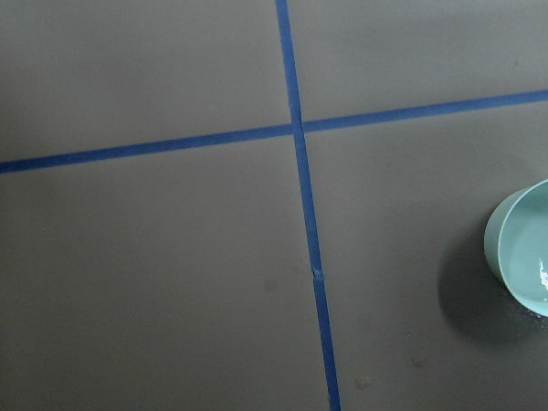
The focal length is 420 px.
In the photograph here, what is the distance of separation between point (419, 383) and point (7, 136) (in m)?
0.431

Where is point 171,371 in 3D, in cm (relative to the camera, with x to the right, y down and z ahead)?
(-9.3, 15.0, 38.5)

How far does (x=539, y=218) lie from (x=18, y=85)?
0.477 metres

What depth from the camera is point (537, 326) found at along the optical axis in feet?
1.296

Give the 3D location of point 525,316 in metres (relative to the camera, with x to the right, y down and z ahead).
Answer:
(0.235, 0.104, 0.394)

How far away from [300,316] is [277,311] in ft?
0.072

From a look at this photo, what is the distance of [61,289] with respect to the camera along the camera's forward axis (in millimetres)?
378

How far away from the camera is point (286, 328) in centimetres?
38.7

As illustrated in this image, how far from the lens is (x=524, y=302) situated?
14.87 inches

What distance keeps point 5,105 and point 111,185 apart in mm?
114

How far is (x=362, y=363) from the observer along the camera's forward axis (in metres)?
0.391

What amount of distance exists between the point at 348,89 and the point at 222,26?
0.123 metres

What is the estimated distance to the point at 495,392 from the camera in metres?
0.397

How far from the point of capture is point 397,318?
1.279 ft

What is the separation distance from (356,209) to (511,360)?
0.204m

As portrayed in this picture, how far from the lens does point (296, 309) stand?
0.386m

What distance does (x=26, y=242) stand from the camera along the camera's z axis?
0.374m

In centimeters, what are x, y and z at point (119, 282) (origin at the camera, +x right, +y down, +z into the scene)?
(-13.8, 6.9, 37.9)
